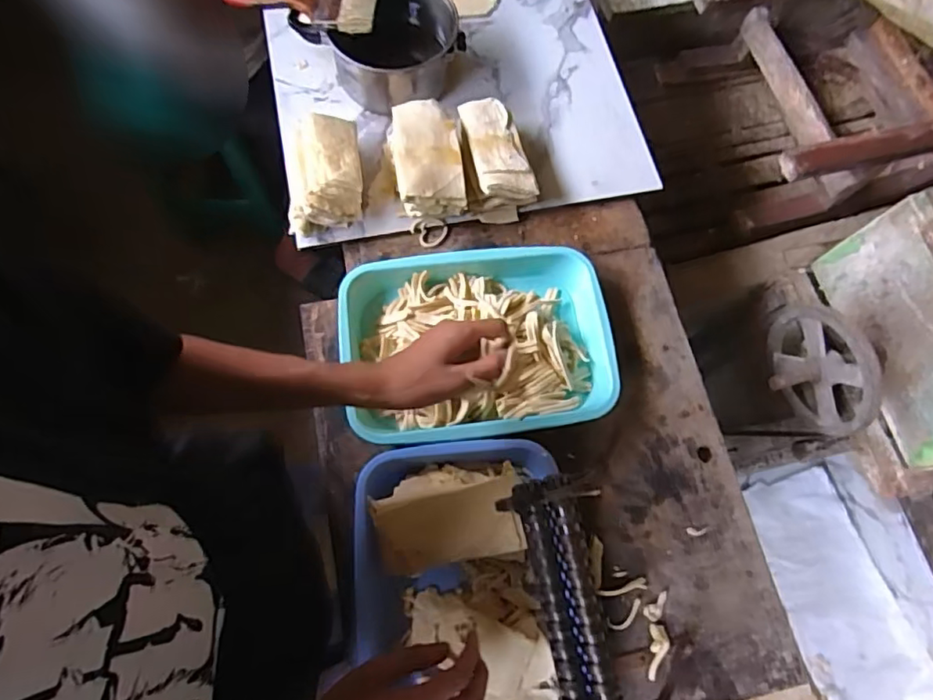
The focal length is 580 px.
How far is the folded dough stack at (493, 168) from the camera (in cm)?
74.2
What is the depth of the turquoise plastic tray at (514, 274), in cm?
69.4
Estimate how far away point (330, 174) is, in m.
0.677
